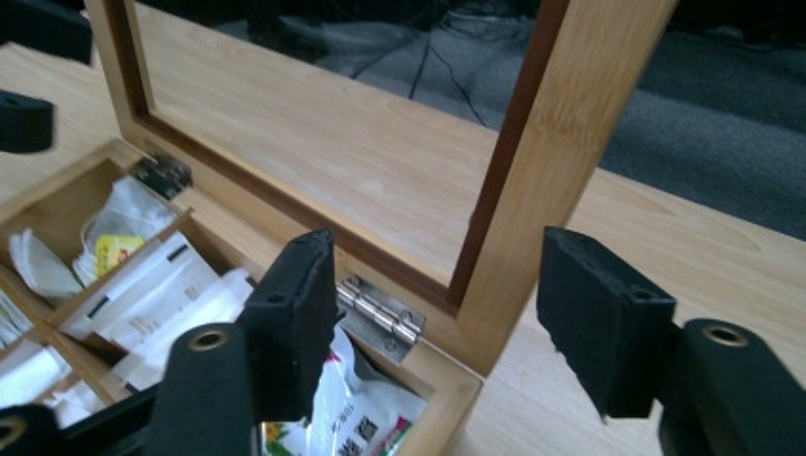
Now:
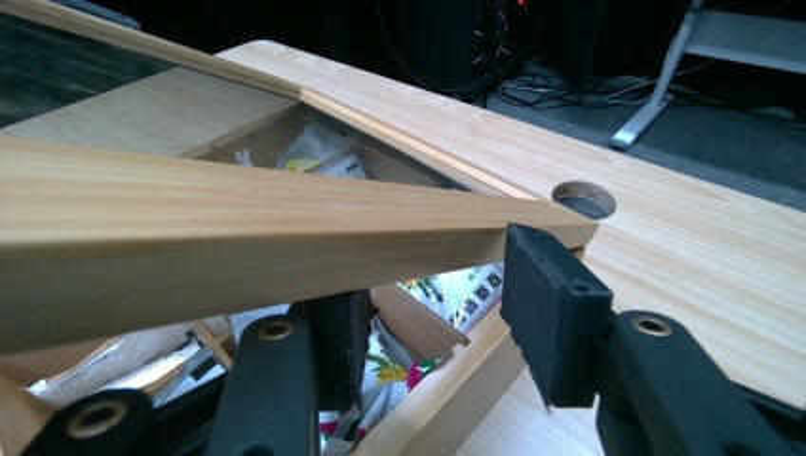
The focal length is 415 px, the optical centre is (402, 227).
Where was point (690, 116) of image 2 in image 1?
hidden
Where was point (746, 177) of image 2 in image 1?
[694, 106]
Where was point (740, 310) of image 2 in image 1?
hidden
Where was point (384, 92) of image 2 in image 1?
[271, 75]
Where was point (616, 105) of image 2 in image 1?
hidden
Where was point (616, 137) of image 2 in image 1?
hidden
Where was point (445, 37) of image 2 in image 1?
out of view
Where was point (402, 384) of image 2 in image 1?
out of view
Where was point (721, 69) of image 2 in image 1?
out of view
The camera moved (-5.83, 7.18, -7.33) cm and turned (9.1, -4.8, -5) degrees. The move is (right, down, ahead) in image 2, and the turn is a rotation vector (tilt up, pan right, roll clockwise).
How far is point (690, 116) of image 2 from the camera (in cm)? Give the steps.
Match in image 1: hidden, so can't triangulate
Depth by eye ≈ 167.9 cm
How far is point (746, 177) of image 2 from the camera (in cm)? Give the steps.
Match in image 1: (694, 106)
Lens distortion: small
Without the rotation = (694, 106) rotated by (-9.1, 4.8, 5) degrees = (747, 197)
Disparity in y = 197 − 177 = 20 px
Pixels from centre = 197 − 227 = -30 px
Depth = (focal length × move down − pixels from centre × move ahead) / disparity = (415 × 7.18 − (-30) × (-7.33)) / 20 = (2979.7 − 219.9) / 20 = 2759.8 / 20 = 138.0 cm
